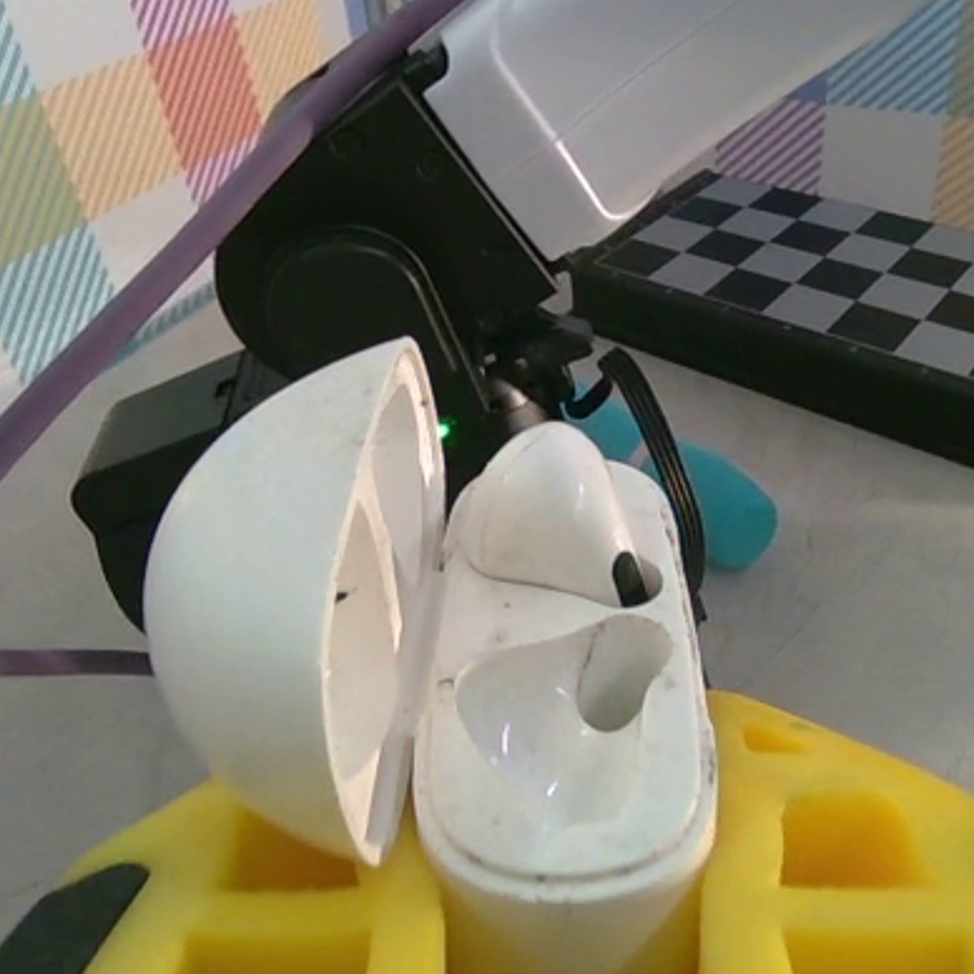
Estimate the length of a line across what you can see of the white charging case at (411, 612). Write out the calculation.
Real size ≈ 4.3 cm
Edges: (212, 448), (706, 855)
Size in the image = √((706 - 212)² + (855 - 448)²) = 640 px
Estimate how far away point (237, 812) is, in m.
0.07
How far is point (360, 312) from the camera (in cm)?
19.9
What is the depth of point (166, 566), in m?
0.06
